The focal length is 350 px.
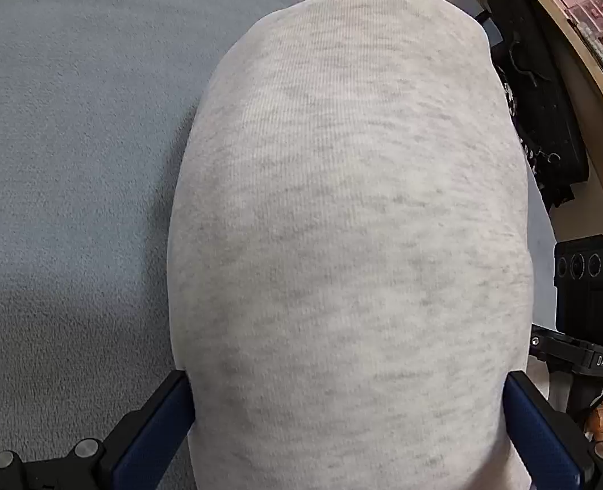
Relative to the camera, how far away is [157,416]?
0.266 feet

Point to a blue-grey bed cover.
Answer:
(34, 146)

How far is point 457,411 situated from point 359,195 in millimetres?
65

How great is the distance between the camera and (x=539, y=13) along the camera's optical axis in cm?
74.3

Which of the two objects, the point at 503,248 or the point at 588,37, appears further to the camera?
the point at 588,37

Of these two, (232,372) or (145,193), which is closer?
(232,372)

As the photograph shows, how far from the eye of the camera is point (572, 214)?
3.061 feet

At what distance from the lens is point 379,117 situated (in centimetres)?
9.8

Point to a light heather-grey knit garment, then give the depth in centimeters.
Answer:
(346, 243), 8.7 centimeters

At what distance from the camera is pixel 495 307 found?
93mm

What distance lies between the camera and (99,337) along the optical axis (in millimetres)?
117

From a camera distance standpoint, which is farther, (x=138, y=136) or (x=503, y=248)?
(x=138, y=136)

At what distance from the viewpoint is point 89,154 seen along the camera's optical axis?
0.136 meters

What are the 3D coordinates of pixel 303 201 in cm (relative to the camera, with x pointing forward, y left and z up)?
(9.0, 0.0, 1.1)

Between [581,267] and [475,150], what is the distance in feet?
0.703

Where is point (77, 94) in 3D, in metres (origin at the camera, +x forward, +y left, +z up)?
(0.136, 0.111, 0.075)

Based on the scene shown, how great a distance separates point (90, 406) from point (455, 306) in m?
0.128

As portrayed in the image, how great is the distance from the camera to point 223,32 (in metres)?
0.207

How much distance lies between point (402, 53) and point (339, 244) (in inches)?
2.88
